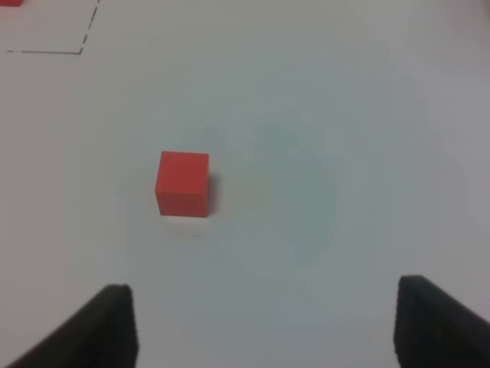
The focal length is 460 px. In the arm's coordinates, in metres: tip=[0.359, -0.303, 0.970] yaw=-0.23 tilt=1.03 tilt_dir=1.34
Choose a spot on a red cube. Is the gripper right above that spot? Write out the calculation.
Red cube: at (183, 184)
Spot straight below the gripper: below the image
Error right in the image ≈ -0.051 m
Error up in the image ≈ 0.179 m
Image right, in the arm's axes = (cos(yaw), sin(yaw)) = (cos(-0.23), sin(-0.23)) = (0.974, -0.228)
Image up, in the arm's axes = (-sin(yaw), cos(yaw)) = (0.228, 0.974)
Move = error right × image right + error up × image up = -0.051 × (0.974, -0.228) + 0.179 × (0.228, 0.974) = (-0.009, 0.186) m
New position = tip + move = (0.359, -0.303) + (-0.009, 0.186) = (0.350, -0.117) m
Distance to move = √((-0.009)² + 0.186²) = 0.186 m
Lined up (within 0.02 m)? 0.186 ≥ 0.02, so no
